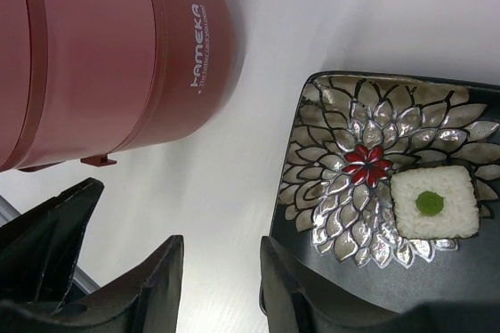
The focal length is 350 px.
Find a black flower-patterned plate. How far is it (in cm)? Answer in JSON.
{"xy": [362, 126], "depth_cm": 21.7}
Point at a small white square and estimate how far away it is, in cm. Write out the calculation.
Location: (449, 182)
Edge pixels: (431, 167), (438, 238)
Apparent size = sqrt((438 - 431)^2 + (238 - 167)^2) = 71 px
True size: about 3.9 cm
Distance from the camera = focal length * true size / apparent size = 350 * 3.9 / 71 = 19.2 cm
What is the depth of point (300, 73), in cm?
24.2
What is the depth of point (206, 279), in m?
0.339
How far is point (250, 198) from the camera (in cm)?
28.9
